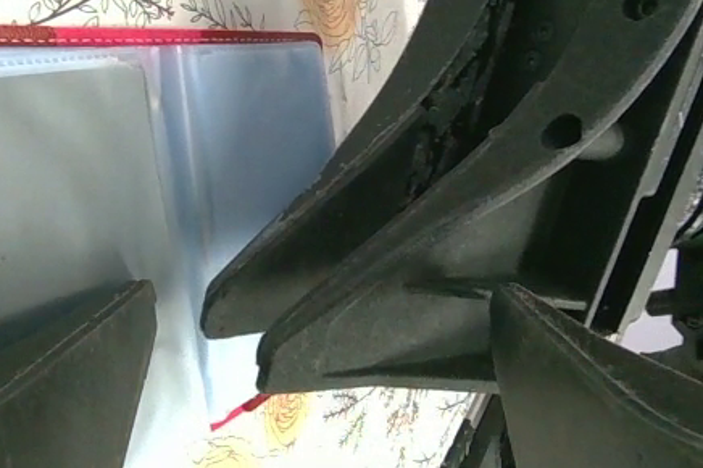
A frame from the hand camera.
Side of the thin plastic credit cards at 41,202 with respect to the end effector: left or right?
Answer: left
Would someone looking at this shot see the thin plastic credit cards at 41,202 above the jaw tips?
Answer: yes
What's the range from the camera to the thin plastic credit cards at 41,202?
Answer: 137 millimetres
